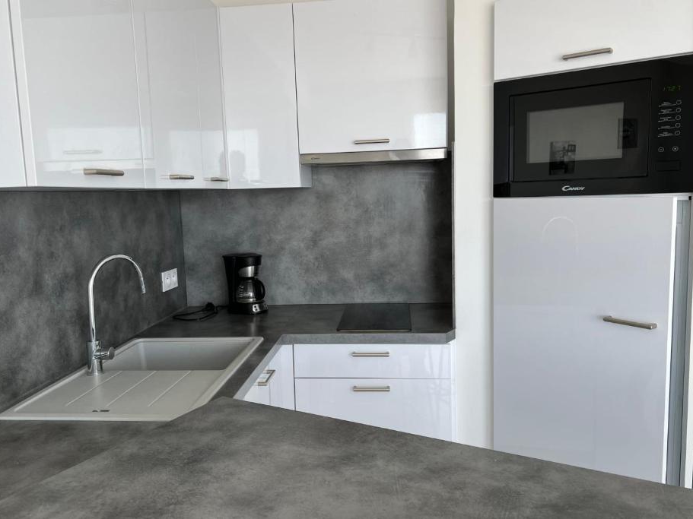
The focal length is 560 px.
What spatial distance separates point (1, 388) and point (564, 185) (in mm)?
1933

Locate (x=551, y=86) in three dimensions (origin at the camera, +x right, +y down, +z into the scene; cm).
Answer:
(74, -62, 202)

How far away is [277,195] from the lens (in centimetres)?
294

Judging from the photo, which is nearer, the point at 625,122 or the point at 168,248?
the point at 625,122

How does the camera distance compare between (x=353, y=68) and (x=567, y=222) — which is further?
(x=353, y=68)

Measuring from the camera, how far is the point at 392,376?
235cm

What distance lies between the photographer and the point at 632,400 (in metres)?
1.97

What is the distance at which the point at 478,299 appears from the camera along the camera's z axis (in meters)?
2.28

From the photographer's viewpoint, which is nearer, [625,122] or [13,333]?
[13,333]

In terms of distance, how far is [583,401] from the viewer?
2076 millimetres

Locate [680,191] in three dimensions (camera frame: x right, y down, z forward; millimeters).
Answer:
(1066, -219, 1811)

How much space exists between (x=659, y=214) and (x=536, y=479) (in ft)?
5.21

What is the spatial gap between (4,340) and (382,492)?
1470 mm

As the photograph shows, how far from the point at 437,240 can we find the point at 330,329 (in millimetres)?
800

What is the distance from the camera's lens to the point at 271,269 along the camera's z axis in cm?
299

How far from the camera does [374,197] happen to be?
2888mm

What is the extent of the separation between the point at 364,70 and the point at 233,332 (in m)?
1.27

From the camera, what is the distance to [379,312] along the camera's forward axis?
271 cm

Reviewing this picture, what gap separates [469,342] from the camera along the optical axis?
2319mm

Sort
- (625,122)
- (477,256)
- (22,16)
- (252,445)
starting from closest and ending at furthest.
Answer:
(252,445)
(22,16)
(625,122)
(477,256)

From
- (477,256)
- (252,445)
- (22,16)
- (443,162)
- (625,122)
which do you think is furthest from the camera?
(443,162)

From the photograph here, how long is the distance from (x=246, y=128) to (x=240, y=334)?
0.93 meters

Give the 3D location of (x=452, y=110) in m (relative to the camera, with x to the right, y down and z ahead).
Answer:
(0.50, -0.70, 2.63)
